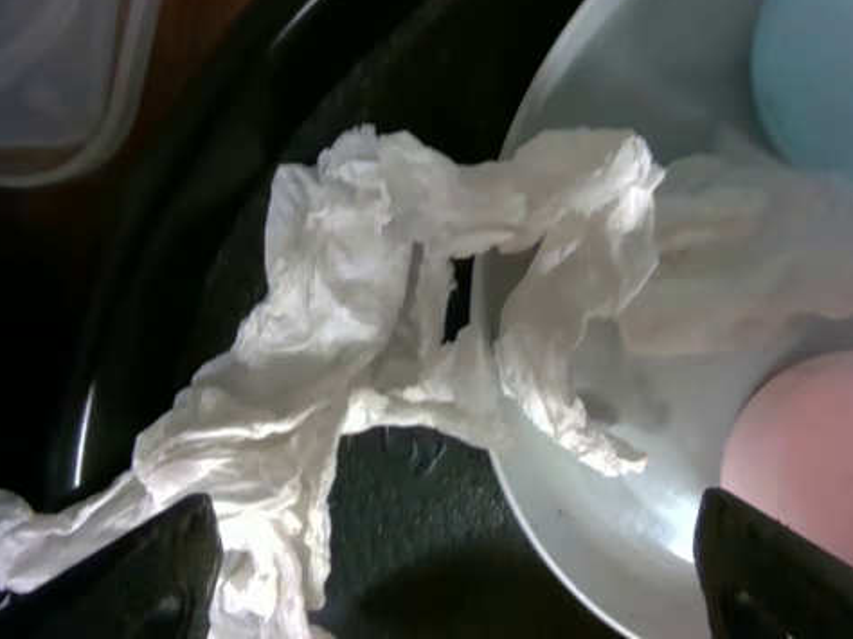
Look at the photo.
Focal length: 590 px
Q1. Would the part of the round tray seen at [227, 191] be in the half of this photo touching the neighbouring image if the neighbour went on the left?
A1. yes

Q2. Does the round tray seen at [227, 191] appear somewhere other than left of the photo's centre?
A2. no

